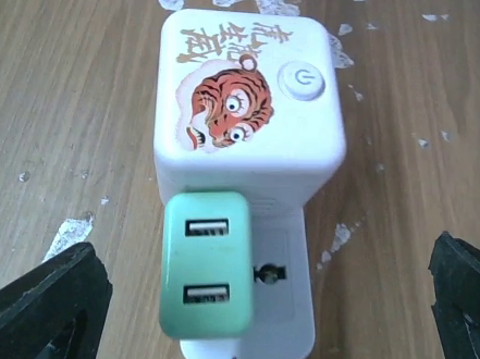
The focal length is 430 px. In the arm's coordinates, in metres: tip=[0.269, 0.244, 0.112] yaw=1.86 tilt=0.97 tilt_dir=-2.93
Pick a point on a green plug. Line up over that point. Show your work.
Green plug: pixel (206, 302)
Where the gripper would land: (260, 283)
Offset right in the picture ≈ -0.015 m
Offset up in the picture ≈ -0.005 m
Picture right, in the arm's axes = (cos(yaw), sin(yaw)) = (cos(1.86), sin(1.86)) = (-0.285, 0.958)
Picture up, in the arm's axes = (-sin(yaw), cos(yaw)) = (-0.958, -0.285)
Move = offset right × picture right + offset up × picture up = -0.015 × (-0.285, 0.958) + (-0.005) × (-0.958, -0.285) = (0.009, -0.013) m
New position = tip + move = (0.269, 0.244) + (0.009, -0.013) = (0.278, 0.231) m
Distance to move = √(0.009² + (-0.013)²) = 0.016 m
Lined up before the move (within 0.02 m)? 0.016 < 0.02, so yes
